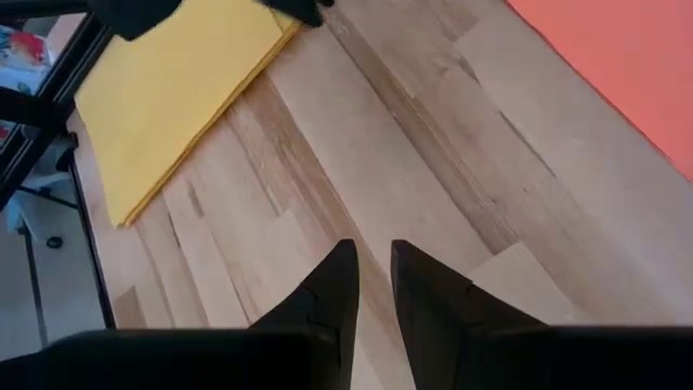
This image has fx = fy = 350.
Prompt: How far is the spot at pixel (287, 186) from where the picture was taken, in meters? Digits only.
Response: 0.302

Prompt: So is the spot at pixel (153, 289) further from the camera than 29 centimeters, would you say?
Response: yes

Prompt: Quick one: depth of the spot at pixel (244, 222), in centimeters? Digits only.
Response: 32.1

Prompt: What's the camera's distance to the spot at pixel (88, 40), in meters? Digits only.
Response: 0.477

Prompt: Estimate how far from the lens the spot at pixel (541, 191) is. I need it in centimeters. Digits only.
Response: 20.9

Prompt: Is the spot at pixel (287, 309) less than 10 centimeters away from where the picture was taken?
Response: yes

